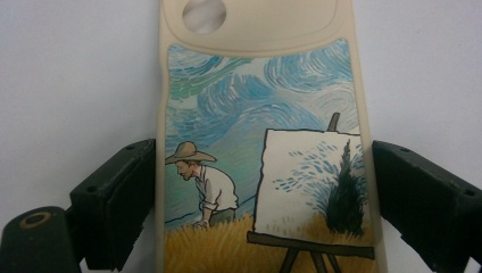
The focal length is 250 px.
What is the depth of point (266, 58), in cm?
8.6
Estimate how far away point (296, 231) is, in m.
0.074
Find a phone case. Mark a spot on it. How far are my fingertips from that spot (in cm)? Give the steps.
Where the fingertips would meet: at (262, 153), depth ≈ 11.4 cm
Phone case: at (266, 205), depth ≈ 7.5 cm
Forward = object depth − fingertip depth = 7.5 − 11.4 = -3.9 cm
Right of the fingertips ≈ -0.2 cm
Down from the fingertips ≈ 1.3 cm
Straight-line distance = √(forward² + right² + down²) = √((-3.9)² + (-0.2)² + 1.3²) = 4.1 cm
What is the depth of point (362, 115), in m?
0.083
